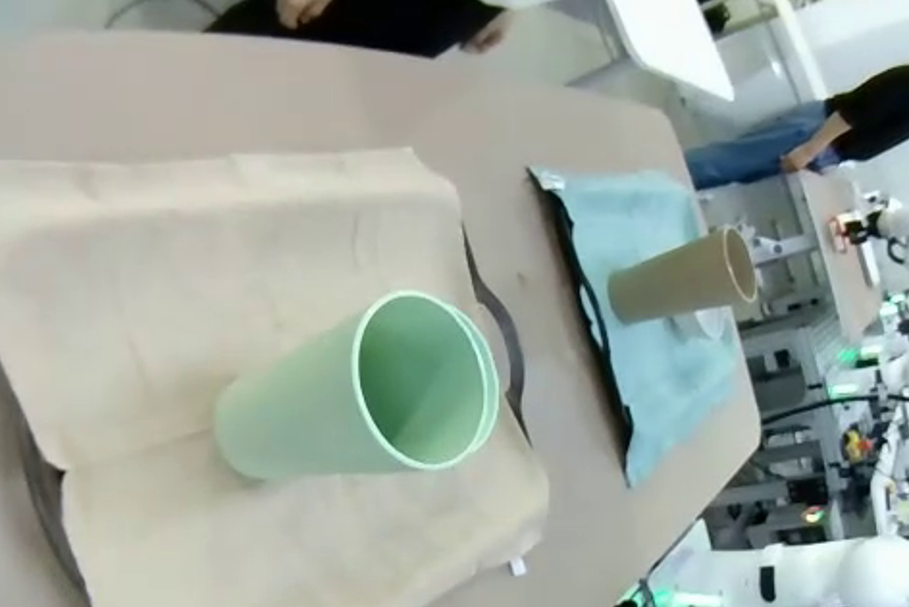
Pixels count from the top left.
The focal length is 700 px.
Which side of the brown cup near (703,274), right or left in the camera view, faces away from the green cup near (384,392)?
right

Suppose the image is a map with north at the top. Is the brown cup near (703,274) north of the green cup near (384,392)?
yes

For someone standing in front of the camera and facing it, is the brown cup near (703,274) to their left or right?
left

